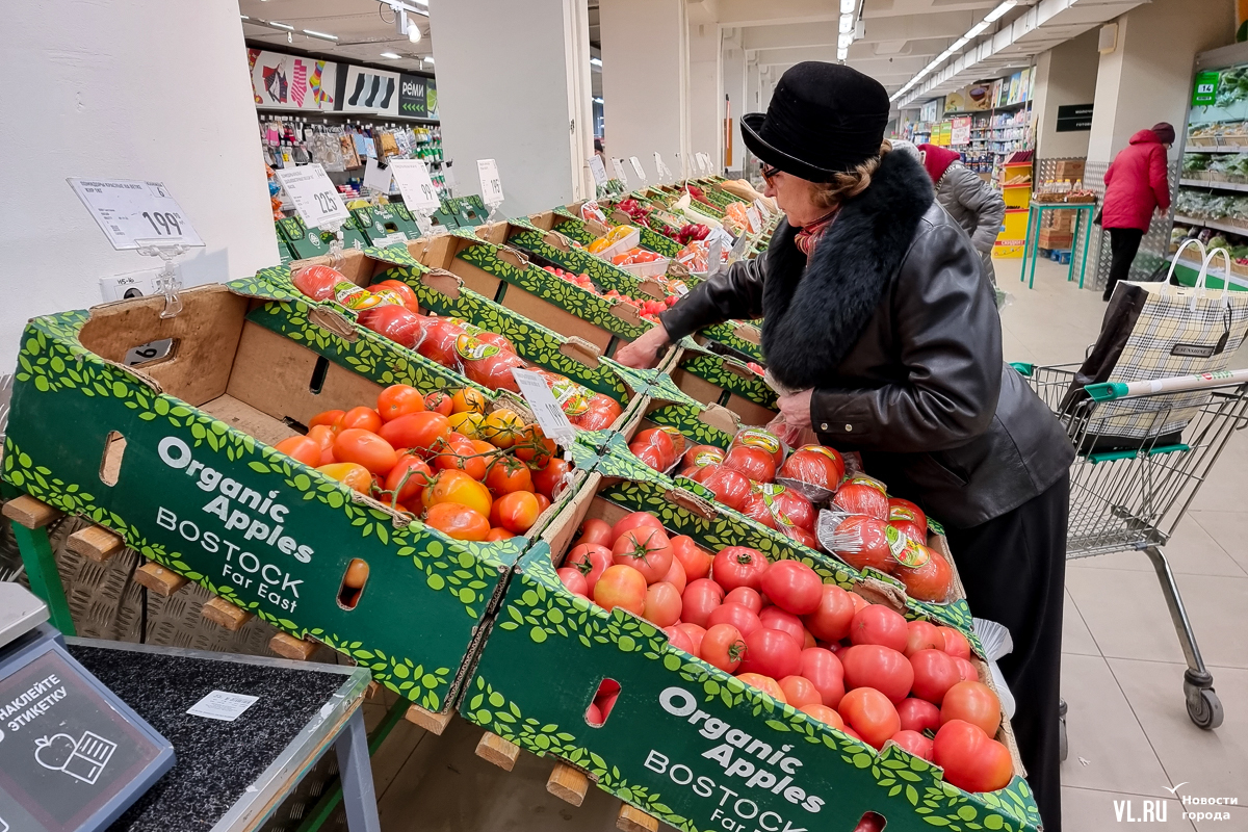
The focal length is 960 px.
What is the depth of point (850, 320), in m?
1.718
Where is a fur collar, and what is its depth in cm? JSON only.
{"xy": [840, 275], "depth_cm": 171.2}
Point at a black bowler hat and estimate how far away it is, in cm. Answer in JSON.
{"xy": [819, 121], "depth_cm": 165.7}
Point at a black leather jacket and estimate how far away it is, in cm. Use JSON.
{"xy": [898, 352], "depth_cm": 177.3}
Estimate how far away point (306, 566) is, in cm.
137.5
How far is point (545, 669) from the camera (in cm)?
131.3
